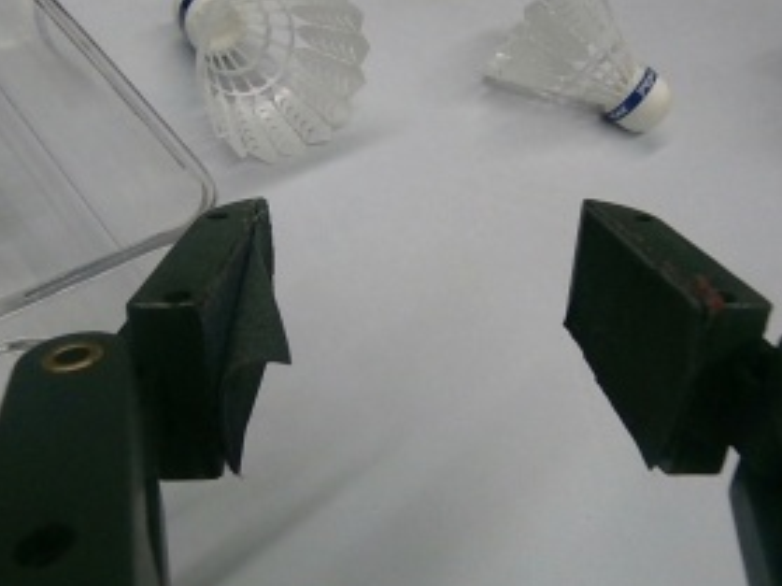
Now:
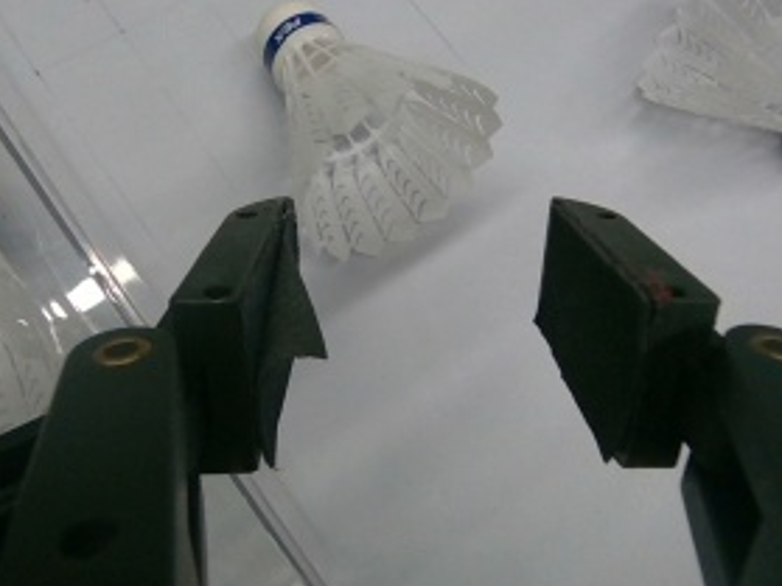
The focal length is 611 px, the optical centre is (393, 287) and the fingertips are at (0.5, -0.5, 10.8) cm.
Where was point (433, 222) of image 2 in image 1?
[319, 144]
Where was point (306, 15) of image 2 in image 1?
out of view
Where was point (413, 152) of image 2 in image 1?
[302, 92]
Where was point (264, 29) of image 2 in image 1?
[176, 0]
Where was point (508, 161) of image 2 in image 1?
[384, 111]
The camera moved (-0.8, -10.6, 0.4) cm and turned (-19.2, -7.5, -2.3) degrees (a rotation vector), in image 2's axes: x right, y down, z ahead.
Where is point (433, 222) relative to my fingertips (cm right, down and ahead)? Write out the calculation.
In image 1: (319, 144)
Lens distortion: small
Corrected for the turn = (319, 144) rotated by (19.2, 7.5, 2.3) degrees = (406, -100)
Disparity in y = -100 - 222 = -322 px
Pixels from centre = -100 - 287 = -387 px
Depth = (focal length × move down - pixels from centre × move ahead) / disparity = (611 × (-10.6) - (-387) × 0.4) / (-322) = (-6476.6 - (-154.8)) / (-322) = -6321.8 / (-322) = 19.6 cm
Right of the camera = (x - centre x) × depth / focal length = (433 - 393) × 19.6 / 611 = 1.3 cm
Down from the camera = (y - centre y) × depth / focal length = (222 - 287) × 19.6 / 611 = -2.1 cm
From the fingertips = (right, down, depth) - fingertips = (1.3, -2.1, 19.6) - (0.5, -0.5, 10.8) = (0.8, -1.6, 8.8) cm
Between the fingers? no
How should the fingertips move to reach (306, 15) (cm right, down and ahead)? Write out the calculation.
In image 1: out of view, so can't triangulate
Estimated depth ≈ 18.1 cm
Right of the camera = (x - centre x) × depth / focal length = (306 - 393) × 18.1 / 611 = -2.6 cm
Down from the camera = (y - centre y) × depth / focal length = (15 - 287) × 18.1 / 611 = -8.1 cm
From the fingertips = (right, down, depth) - fingertips = (-2.6, -8.1, 18.1) - (0.5, -0.5, 10.8) = (-3.1, -7.6, 7.3) cm
Between the fingers? no
